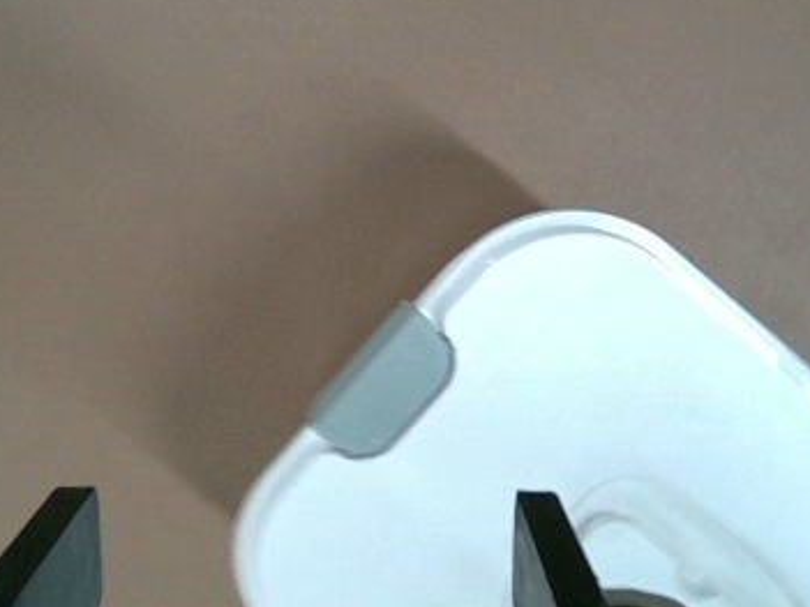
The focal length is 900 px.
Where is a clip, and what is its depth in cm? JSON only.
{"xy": [386, 379], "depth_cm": 35.4}
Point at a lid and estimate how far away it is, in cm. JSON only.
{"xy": [723, 414], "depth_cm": 36.7}
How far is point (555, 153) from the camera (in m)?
0.499
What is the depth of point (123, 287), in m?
0.514
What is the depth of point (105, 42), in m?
0.495
